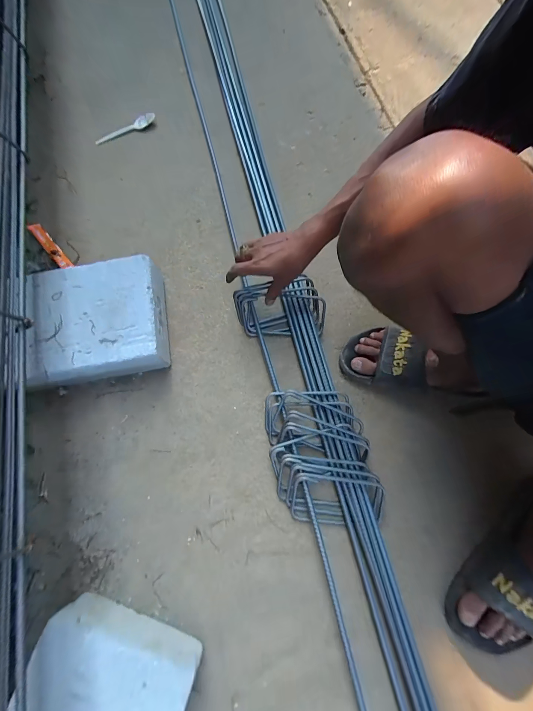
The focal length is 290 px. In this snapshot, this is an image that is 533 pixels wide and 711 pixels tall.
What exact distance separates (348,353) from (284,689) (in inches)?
19.59

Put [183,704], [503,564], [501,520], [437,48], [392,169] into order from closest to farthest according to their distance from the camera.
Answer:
[392,169] → [183,704] → [503,564] → [501,520] → [437,48]

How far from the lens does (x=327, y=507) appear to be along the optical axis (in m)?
0.48

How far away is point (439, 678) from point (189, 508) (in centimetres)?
43.2

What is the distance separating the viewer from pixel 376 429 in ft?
1.71

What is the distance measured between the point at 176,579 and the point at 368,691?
304 millimetres

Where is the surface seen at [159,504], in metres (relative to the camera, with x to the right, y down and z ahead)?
(-0.174, 0.243, 0.479)

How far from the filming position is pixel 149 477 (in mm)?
490

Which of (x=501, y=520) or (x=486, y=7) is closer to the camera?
(x=501, y=520)

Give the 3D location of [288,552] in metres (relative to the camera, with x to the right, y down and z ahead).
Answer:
(0.035, 0.307, 0.459)

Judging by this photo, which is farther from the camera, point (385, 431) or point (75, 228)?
point (75, 228)

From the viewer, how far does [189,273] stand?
604 mm

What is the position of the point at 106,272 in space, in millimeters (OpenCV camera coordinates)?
(-281, -146, 518)

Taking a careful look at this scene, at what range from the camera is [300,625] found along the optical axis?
1.421ft

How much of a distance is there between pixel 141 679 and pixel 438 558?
0.43 meters

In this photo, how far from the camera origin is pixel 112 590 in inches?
17.55

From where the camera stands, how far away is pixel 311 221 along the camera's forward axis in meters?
0.42

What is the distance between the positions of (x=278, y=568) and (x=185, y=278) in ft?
1.76

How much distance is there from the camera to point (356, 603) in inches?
17.26

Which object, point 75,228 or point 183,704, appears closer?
point 183,704

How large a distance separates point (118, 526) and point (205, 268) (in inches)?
19.19

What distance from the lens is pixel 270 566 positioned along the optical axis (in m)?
0.45

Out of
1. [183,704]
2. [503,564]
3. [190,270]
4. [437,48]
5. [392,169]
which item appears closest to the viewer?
[392,169]
